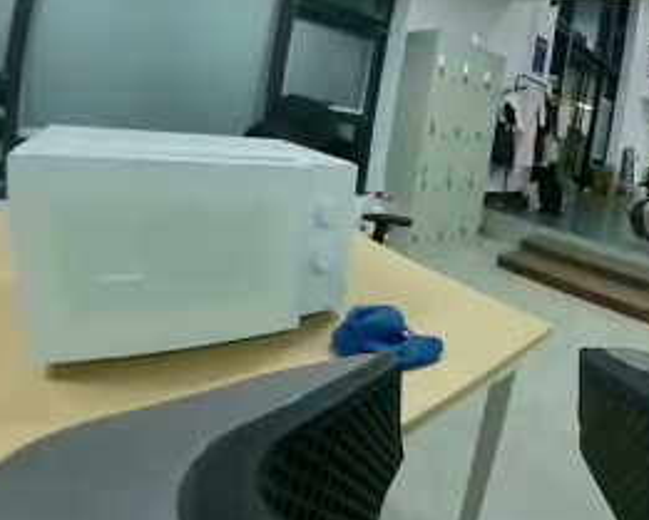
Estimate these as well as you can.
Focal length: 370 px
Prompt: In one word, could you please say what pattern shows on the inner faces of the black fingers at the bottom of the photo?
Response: Grid

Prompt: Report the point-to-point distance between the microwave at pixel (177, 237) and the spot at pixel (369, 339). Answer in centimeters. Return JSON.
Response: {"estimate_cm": 28.8}

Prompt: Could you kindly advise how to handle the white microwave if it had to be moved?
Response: Support it firmly from underneath.

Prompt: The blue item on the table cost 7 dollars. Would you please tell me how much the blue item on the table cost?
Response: The blue item cost 7 dollars.

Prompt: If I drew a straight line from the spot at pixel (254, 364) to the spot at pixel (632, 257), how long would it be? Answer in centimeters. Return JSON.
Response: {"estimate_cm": 343.1}

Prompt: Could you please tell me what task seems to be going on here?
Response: A gripper seems to be approaching a tabletop, perhaps to pick something up.

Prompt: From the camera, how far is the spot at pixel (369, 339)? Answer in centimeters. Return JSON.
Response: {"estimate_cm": 56.8}

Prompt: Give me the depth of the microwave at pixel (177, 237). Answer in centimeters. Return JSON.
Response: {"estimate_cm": 50.6}

